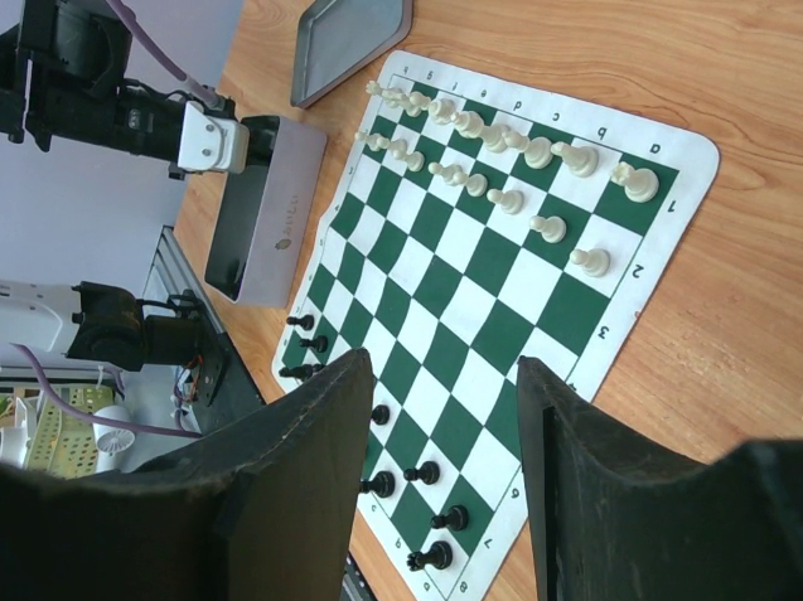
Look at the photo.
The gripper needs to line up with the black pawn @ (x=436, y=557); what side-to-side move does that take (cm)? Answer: left 1.1
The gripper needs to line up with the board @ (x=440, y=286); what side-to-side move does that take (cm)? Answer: left 1.1
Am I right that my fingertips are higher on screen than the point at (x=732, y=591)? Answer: yes
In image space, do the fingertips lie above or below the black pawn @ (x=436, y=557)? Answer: above
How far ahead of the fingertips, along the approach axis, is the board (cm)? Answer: 17.5
